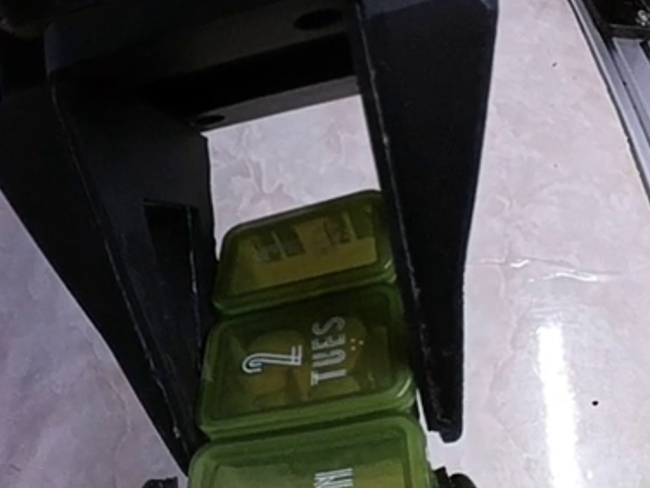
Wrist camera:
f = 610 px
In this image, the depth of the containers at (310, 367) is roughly 4.1 inches.
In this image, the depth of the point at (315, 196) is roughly 12.3 inches.
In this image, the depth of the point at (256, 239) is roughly 5.1 inches.
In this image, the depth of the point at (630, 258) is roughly 11.1 inches.
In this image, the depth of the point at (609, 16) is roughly 15.5 inches.
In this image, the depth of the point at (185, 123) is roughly 5.3 inches.
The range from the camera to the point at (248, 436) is 3.9 inches.
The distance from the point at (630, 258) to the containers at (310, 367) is 9.3 inches.
